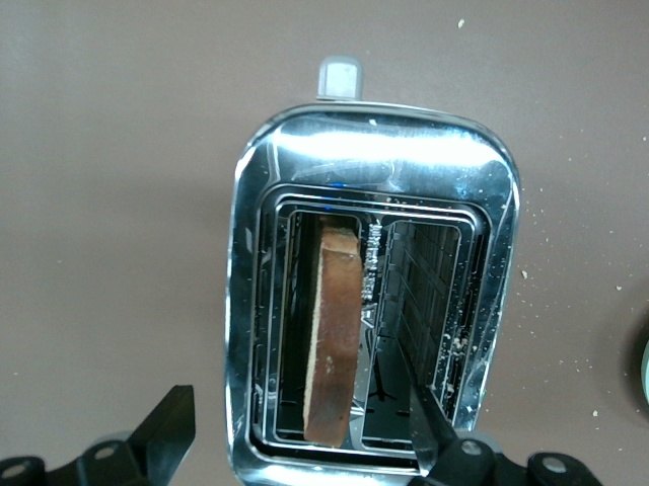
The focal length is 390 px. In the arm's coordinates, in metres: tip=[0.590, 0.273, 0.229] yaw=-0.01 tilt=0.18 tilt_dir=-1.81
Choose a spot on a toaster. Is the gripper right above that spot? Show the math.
Toaster: at (418, 182)
Spot straight below the gripper: (304, 384)
Error right in the picture ≈ 0.054 m
Error up in the picture ≈ 0.083 m
Picture right, in the arm's axes = (cos(yaw), sin(yaw)) = (cos(-0.01), sin(-0.01)) = (1.000, -0.010)
Picture up, in the arm's axes = (-sin(yaw), cos(yaw)) = (0.010, 1.000)
Move = error right * picture right + error up * picture up = 0.054 * (1.000, -0.010) + 0.083 * (0.010, 1.000) = (0.055, 0.082) m
New position = tip + move = (0.590, 0.273) + (0.055, 0.082) = (0.645, 0.355) m
Length of the move = sqrt(0.055^2 + 0.082^2) = 0.099 m
Lined up (within 0.02 m)? 0.099 >= 0.02, so no
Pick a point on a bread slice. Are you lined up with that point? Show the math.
Bread slice: at (339, 280)
Spot straight below the gripper: (304, 384)
Error right in the picture ≈ 0.016 m
Error up in the picture ≈ 0.043 m
Picture right, in the arm's axes = (cos(yaw), sin(yaw)) = (cos(-0.01), sin(-0.01)) = (1.000, -0.010)
Picture up, in the arm's axes = (-sin(yaw), cos(yaw)) = (0.010, 1.000)
Move = error right * picture right + error up * picture up = 0.016 * (1.000, -0.010) + 0.043 * (0.010, 1.000) = (0.016, 0.043) m
New position = tip + move = (0.590, 0.273) + (0.016, 0.043) = (0.606, 0.316) m
Length of the move = sqrt(0.016^2 + 0.043^2) = 0.046 m
Lined up (within 0.02 m)? 0.046 >= 0.02, so no
